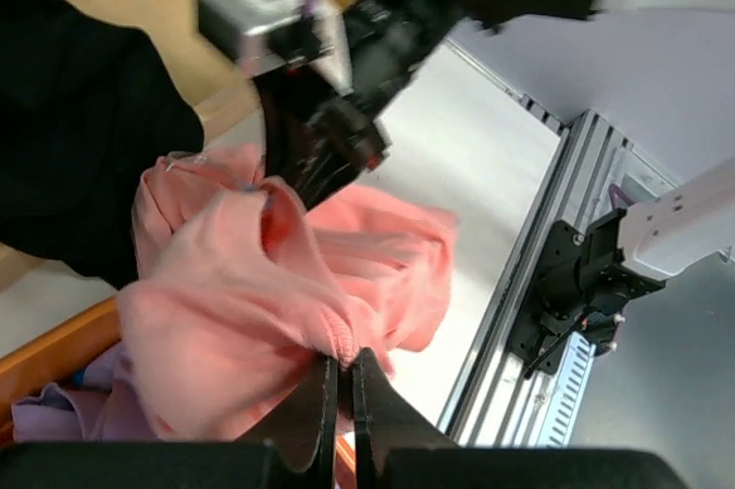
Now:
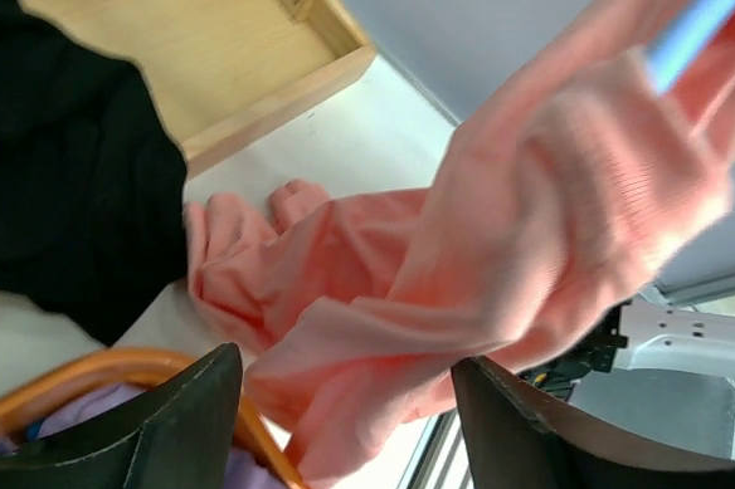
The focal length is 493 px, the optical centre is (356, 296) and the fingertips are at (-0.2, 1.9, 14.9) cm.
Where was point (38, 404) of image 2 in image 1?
[76, 351]
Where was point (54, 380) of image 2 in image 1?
[83, 320]
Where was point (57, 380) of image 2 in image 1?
[85, 321]
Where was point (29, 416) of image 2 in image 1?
[73, 365]
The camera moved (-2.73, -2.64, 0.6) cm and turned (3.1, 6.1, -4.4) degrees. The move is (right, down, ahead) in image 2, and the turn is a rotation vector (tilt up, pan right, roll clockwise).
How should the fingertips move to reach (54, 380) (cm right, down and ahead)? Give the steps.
Same point in image 1: (83, 320)
Lens distortion: small
Corrected for the turn = (83, 320) rotated by (-3.1, -6.1, 4.4) degrees = (7, 325)
Disparity in y = 325 − 380 = -55 px
Pixels from centre = 325 − 296 = 29 px
Depth = (focal length × move down − pixels from centre × move ahead) / disparity = (493 × (-2.64) − 29 × 0.6) / (-55) = (-1301.52 − 17.4) / (-55) = -1318.92 / (-55) = 24.0 cm
Right of the camera ≈ -14.9 cm
Down from the camera ≈ 4.2 cm
Offset = (right, down, depth) − fingertips = (-14.9, 4.2, 24.0) − (-0.2, 1.9, 14.9) = (-14.7, 2.3, 9.1) cm
If I closed now, would that point be between the fingertips? no
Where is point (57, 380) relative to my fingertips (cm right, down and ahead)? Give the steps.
Same point in image 1: (85, 321)
Lens distortion: small
Corrected for the turn = (85, 321) rotated by (-3.1, -6.1, 4.4) degrees = (9, 326)
Disparity in y = 326 − 380 = -54 px
Pixels from centre = 326 − 296 = 30 px
Depth = (focal length × move down − pixels from centre × move ahead) / disparity = (493 × (-2.64) − 30 × 0.6) / (-54) = (-1301.52 − 18) / (-54) = -1319.52 / (-54) = 24.4 cm
Right of the camera ≈ -15.0 cm
Down from the camera ≈ 4.2 cm
Offset = (right, down, depth) − fingertips = (-15.0, 4.2, 24.4) − (-0.2, 1.9, 14.9) = (-14.8, 2.3, 9.5) cm
If I closed now, would that point be between the fingertips? no
